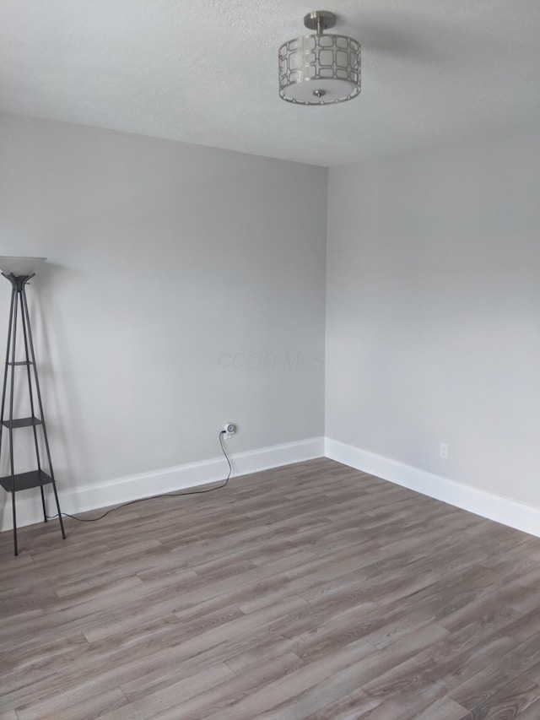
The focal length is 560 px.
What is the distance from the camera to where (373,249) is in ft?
14.4

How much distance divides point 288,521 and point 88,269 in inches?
81.9

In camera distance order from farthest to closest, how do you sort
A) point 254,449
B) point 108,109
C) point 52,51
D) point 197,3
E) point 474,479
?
point 254,449
point 474,479
point 108,109
point 52,51
point 197,3

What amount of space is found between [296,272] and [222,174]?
3.28 ft

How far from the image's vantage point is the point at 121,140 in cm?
364

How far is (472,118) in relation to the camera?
127 inches

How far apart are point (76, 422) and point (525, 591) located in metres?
2.79

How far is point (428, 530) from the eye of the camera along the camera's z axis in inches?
137

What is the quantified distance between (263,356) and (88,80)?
7.85 ft

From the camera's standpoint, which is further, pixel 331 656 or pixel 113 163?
pixel 113 163

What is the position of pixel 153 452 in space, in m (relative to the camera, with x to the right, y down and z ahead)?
(-0.84, 0.67, 4.00)

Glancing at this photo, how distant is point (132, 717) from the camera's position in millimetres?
1975

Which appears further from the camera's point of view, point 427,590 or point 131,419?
point 131,419

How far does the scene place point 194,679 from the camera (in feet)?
7.12

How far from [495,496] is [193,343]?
2313 millimetres

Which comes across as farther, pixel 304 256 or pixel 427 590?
pixel 304 256

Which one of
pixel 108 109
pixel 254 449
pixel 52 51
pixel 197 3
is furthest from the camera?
pixel 254 449

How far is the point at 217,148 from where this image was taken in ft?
13.3

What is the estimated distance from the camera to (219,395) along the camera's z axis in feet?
14.1

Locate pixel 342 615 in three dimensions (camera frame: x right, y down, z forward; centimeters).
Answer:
(34, 118, 258)

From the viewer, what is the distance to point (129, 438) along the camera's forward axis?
3.89 metres

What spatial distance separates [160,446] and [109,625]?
162cm

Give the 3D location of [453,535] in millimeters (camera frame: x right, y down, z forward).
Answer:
(1114, 1065, 3389)
